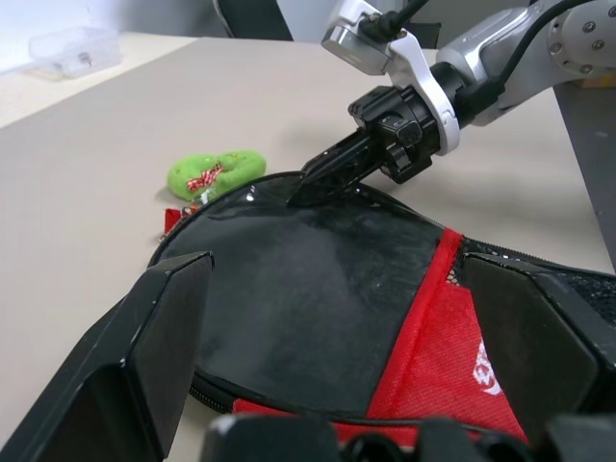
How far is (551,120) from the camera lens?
0.392 meters

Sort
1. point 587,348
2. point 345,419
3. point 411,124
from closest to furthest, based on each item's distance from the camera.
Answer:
point 587,348 < point 345,419 < point 411,124

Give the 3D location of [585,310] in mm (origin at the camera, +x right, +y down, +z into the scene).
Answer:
(49, 14, 67)

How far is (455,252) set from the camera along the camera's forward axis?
238 mm

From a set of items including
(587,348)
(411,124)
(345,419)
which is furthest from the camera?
(411,124)

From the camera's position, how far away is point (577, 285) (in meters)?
0.214

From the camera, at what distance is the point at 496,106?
272 millimetres

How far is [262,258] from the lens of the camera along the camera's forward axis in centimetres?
24.4

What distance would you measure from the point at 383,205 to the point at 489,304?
19.0cm

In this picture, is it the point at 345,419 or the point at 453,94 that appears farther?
the point at 453,94

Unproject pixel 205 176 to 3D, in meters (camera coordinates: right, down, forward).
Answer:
(-0.086, -0.047, 0.311)

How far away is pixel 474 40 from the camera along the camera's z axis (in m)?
0.250

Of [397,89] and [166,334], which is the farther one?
[397,89]

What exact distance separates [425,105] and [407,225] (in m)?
0.080

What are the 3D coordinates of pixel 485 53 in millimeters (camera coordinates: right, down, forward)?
(116, -119, 247)

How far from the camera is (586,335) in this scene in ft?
0.201

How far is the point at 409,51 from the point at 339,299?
0.156 metres

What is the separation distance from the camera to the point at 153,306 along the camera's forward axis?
0.068 m

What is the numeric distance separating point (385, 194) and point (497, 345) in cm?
20.4

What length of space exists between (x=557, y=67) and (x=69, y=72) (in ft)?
2.248

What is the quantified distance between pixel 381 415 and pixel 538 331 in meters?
0.115

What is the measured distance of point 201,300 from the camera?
0.305ft

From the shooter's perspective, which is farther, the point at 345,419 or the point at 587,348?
the point at 345,419
